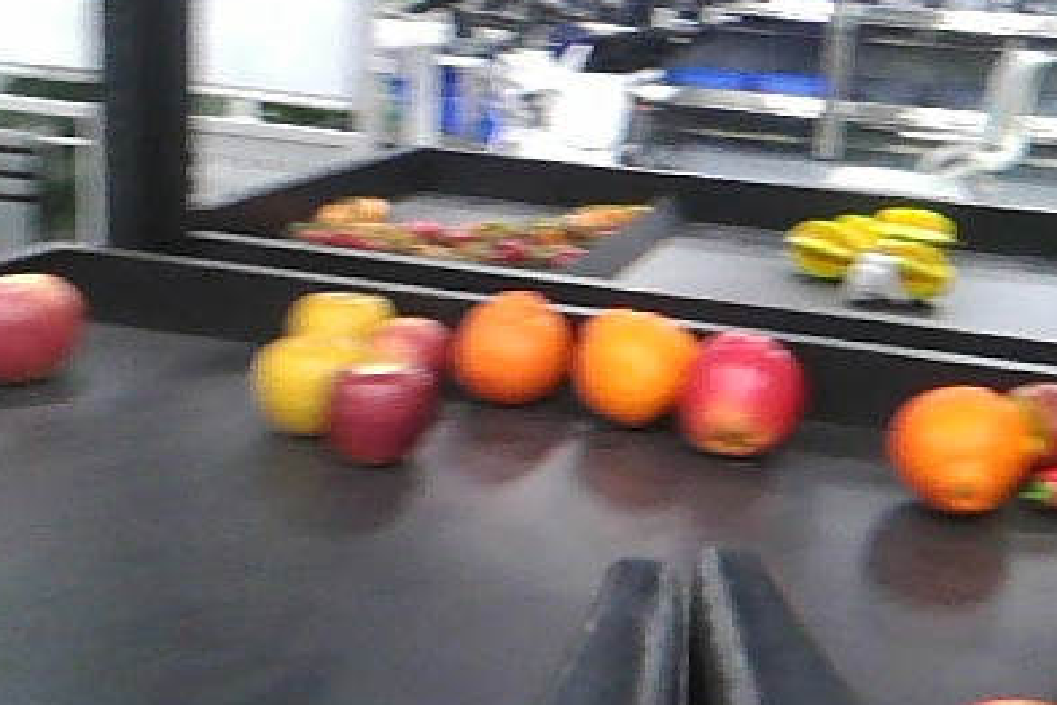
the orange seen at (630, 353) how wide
approx. 9.5 cm
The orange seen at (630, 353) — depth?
approx. 105.5 cm
